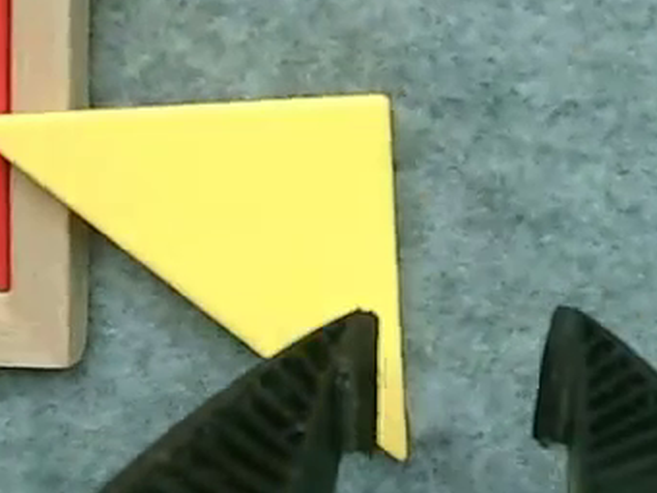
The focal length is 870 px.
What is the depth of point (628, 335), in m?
0.166
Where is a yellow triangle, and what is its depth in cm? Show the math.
Pixel: (254, 205)
Edges: (184, 294), (334, 97)
Size in pixels = √((334 − 184)² + (294 − 97)²) = 248 px
Real size ≈ 4.4 cm
Depth = focal length × real size ÷ size in pixels = 870 × 4.4 ÷ 248 = 15.4 cm
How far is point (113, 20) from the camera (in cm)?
15.8
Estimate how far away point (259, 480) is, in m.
0.091
